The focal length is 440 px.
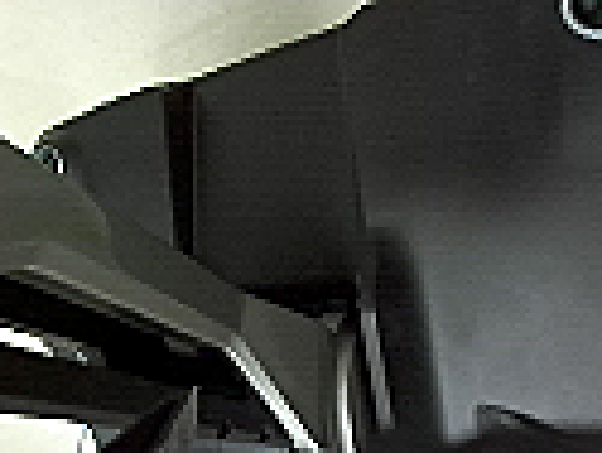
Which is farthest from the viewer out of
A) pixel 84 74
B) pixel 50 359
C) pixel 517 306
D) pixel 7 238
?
pixel 84 74

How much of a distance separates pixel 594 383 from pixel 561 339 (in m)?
0.034

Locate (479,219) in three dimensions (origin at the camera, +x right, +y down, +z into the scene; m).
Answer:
(0.126, -0.005, 0.321)

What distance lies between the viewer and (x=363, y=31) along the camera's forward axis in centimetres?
34.6

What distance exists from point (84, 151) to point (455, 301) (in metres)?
0.416

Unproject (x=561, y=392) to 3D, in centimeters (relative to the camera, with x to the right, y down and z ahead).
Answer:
(17.7, 11.4, 31.1)

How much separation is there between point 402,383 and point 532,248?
0.438 ft

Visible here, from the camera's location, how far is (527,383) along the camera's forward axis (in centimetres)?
31.5

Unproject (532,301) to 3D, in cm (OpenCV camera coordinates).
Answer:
(16.0, 5.2, 31.4)

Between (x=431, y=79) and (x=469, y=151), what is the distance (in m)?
0.061

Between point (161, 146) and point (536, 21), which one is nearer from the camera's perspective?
point (536, 21)

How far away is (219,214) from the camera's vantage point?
449mm

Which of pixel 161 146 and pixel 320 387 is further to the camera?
pixel 161 146

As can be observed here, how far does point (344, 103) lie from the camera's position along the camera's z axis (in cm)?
39.4

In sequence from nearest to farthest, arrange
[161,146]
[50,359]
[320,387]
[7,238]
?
[7,238], [50,359], [320,387], [161,146]

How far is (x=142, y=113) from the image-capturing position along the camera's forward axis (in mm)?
449

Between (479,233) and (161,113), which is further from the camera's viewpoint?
(161,113)

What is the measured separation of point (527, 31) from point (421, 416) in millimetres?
282

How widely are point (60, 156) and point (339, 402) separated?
41.2 centimetres

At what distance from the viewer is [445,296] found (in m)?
0.325

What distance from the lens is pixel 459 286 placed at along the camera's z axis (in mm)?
323

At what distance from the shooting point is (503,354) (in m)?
0.318

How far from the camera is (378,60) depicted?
1.121 ft
